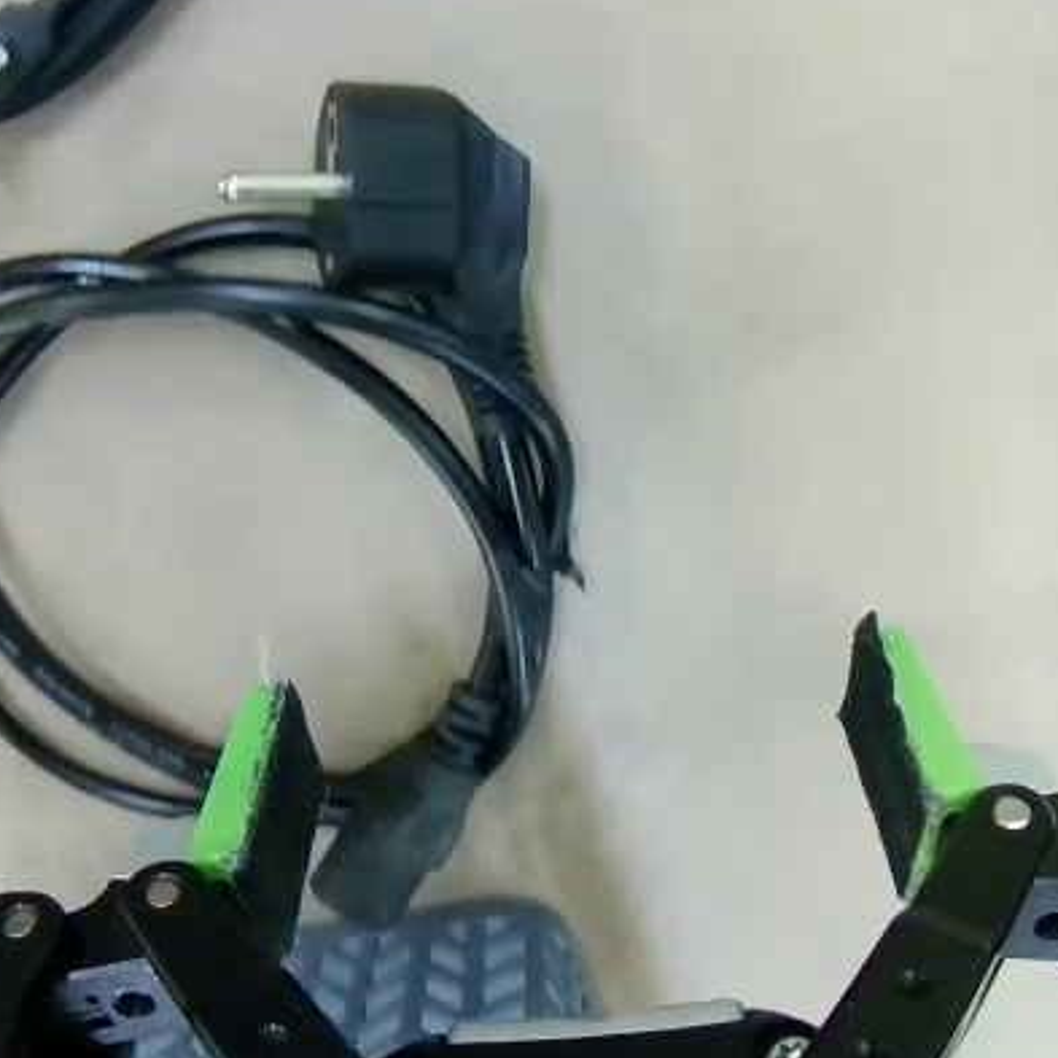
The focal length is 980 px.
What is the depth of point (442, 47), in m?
0.178
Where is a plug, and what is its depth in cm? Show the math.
Pixel: (415, 192)
Edges: (360, 285), (427, 89)
Span in the image = sqrt((427 - 360)**2 + (285 - 89)**2) = 207 px
True span ~ 3.6 cm
Depth = focal length * true span / span in the image = 980 * 3.6 / 207 = 17.0 cm
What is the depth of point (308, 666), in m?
0.228
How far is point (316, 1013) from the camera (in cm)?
7.7
